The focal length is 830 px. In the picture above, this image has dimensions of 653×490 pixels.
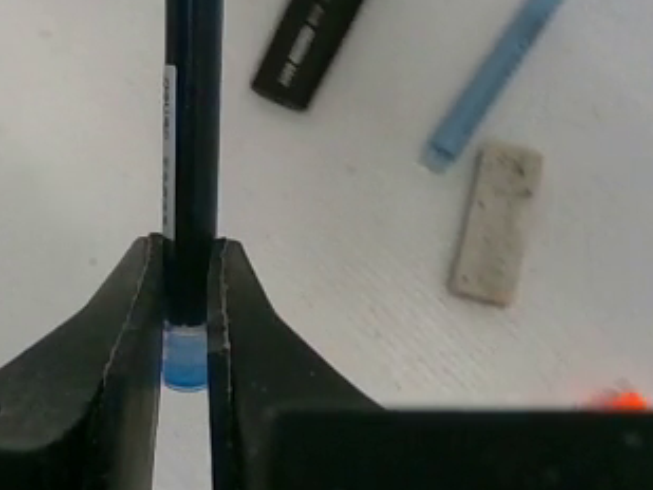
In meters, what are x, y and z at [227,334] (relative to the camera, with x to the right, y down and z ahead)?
(-0.012, 0.011, 0.100)

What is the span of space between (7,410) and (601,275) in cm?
25.6

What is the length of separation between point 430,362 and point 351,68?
11.1 centimetres

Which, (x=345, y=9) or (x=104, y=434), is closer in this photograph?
(x=104, y=434)

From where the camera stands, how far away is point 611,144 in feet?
1.003

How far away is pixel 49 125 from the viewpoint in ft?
1.008

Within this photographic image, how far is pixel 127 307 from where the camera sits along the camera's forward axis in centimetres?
10.7

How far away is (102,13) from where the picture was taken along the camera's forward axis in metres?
0.316

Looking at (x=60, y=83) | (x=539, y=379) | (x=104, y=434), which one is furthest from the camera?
(x=60, y=83)

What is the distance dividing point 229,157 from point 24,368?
0.733 feet

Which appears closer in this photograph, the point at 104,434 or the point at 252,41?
the point at 104,434

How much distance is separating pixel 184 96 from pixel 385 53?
190 millimetres

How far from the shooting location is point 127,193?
303 millimetres

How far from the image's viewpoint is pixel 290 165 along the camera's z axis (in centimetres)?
30.5

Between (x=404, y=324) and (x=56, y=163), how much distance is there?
14.2cm

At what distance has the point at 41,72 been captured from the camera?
0.312 m

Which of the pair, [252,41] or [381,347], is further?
[252,41]

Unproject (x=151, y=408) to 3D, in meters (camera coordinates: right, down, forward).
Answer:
(-0.026, 0.024, 0.120)

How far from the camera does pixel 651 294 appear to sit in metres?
0.296

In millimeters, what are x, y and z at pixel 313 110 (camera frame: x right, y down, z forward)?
(-5, -50, 308)

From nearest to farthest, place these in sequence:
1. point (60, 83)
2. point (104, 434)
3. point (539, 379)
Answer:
point (104, 434) → point (539, 379) → point (60, 83)

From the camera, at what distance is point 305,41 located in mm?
301

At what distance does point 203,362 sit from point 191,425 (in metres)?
0.152
